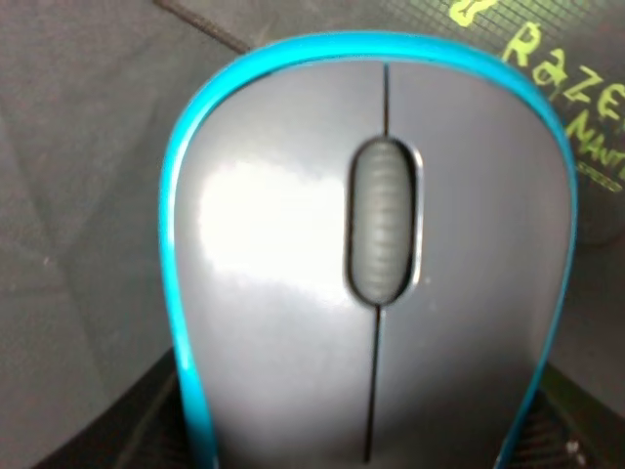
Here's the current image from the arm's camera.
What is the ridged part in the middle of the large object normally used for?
It is normally rolled with a finger to scroll through pages on a screen.

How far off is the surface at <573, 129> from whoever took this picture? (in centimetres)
Relative to the camera, the surface at <573, 129> sits at a depth of 24.9 cm.

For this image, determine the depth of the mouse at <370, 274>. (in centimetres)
The range from the camera to the mouse at <370, 274> is 7.9 cm.

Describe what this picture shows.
A grey computer mouse with a bright blue rim is seen close up over a dark surface with yellow-green lettering in the top right corner.

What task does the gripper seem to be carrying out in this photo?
It seems to be reaching for or picking up a computer mouse.

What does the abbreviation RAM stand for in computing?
RAM stands for random-access memory.

